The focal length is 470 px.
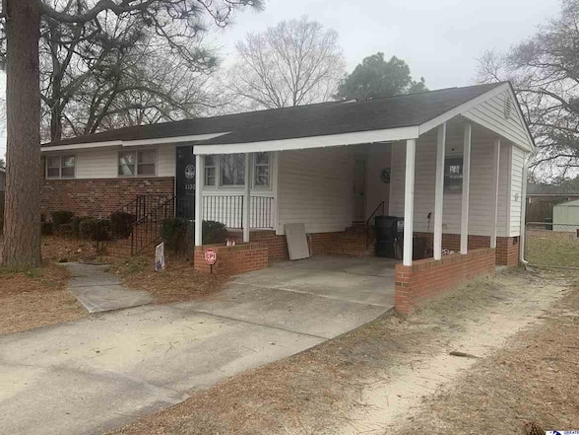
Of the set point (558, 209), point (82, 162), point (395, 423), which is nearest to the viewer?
point (395, 423)

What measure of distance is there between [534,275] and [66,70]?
2374 cm

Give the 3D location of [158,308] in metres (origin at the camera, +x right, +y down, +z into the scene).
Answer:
(-1.85, 1.28, 6.60)

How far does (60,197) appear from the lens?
55.1 feet

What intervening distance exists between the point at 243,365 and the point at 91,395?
1321 mm

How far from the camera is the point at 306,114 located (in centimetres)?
1059

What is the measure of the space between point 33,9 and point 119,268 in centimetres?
525

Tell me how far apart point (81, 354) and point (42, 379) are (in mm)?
653

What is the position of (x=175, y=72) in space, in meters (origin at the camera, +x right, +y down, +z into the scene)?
(-6.80, -8.66, 27.94)

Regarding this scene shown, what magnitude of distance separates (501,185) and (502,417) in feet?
29.3

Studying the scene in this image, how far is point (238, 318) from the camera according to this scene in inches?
239

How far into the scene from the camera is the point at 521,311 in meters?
7.15

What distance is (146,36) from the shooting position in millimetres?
12968

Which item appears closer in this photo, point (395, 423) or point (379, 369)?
point (395, 423)

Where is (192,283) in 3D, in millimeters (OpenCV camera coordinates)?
(-1645, 1119, 7943)

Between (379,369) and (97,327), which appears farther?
(97,327)

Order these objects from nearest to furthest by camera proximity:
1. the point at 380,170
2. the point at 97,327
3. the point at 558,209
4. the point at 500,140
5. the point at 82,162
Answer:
1. the point at 97,327
2. the point at 500,140
3. the point at 380,170
4. the point at 82,162
5. the point at 558,209

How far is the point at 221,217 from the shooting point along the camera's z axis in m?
11.7

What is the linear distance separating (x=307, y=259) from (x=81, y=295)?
521 cm

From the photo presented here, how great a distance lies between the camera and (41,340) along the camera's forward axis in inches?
200

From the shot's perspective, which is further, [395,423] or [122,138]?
[122,138]

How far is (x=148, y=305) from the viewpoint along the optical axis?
6766 millimetres

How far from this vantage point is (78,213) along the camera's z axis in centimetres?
1608
